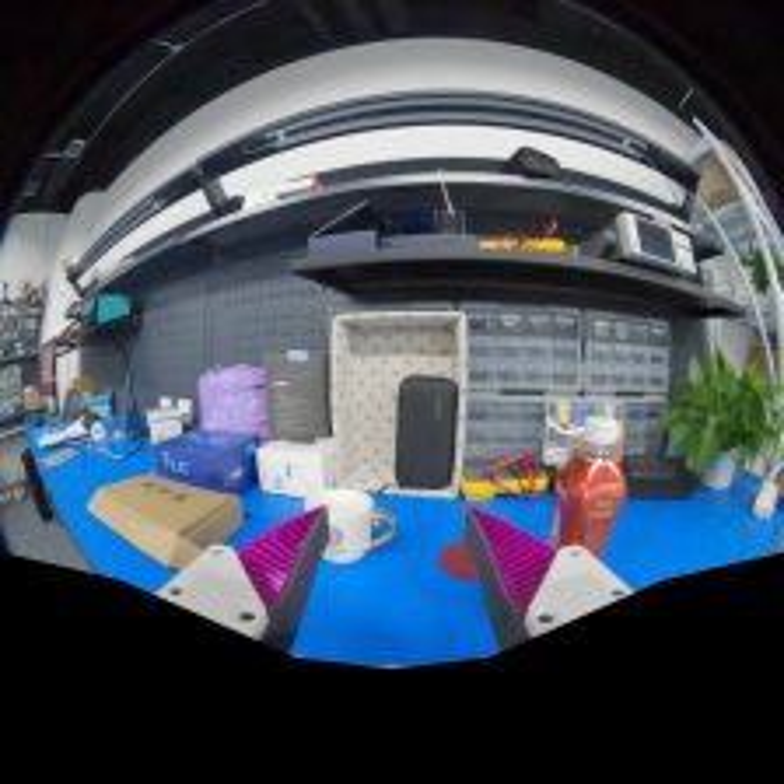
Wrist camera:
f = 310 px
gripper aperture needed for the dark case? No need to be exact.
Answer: 4 inches
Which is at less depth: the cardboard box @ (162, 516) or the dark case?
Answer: The cardboard box
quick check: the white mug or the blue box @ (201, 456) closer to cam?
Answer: The white mug
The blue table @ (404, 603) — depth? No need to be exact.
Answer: 11 inches
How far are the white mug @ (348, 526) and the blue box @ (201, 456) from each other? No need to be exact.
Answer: 13 inches
